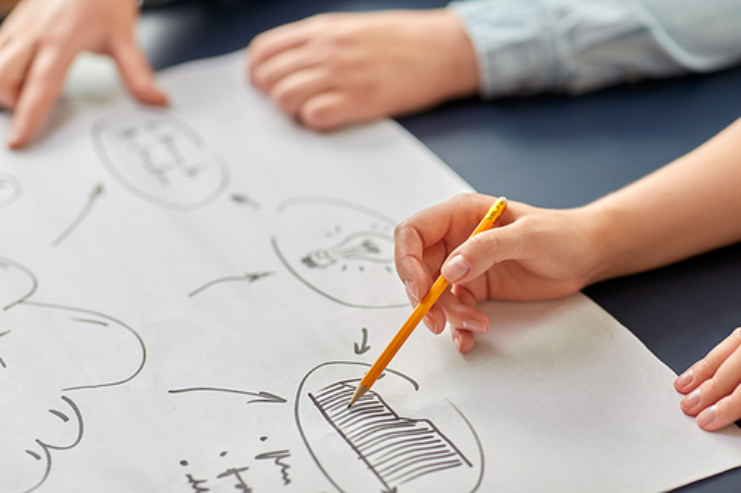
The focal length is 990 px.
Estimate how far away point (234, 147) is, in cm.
74.4
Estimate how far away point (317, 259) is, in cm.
64.1
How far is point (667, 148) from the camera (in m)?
0.716
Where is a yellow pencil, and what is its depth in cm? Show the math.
Location: (420, 313)
Endpoints: (349, 406), (504, 199)
Apparent size = √((504 - 349)² + (406 - 199)²) = 259 px
Physical size ≈ 14.5 cm
Distance = focal length × physical size / apparent size = 990 × 14.5 / 259 = 55.4 cm
